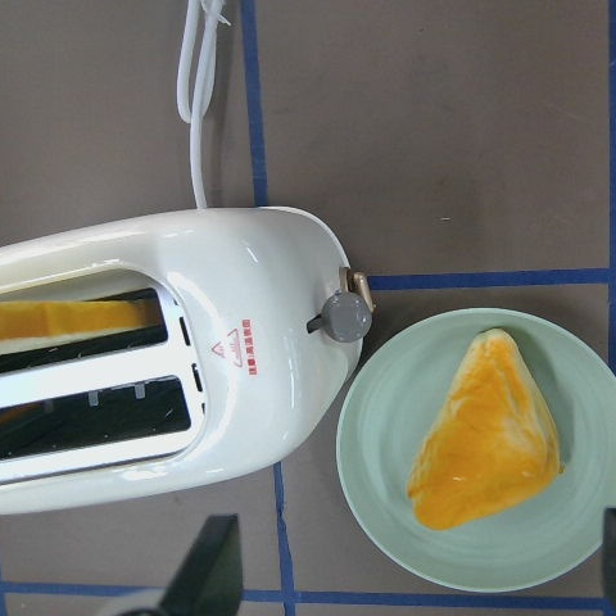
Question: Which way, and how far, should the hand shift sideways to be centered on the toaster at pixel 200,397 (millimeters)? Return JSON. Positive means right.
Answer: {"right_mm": -91}

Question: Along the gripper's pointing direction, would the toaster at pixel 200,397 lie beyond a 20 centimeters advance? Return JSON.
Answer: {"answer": false}

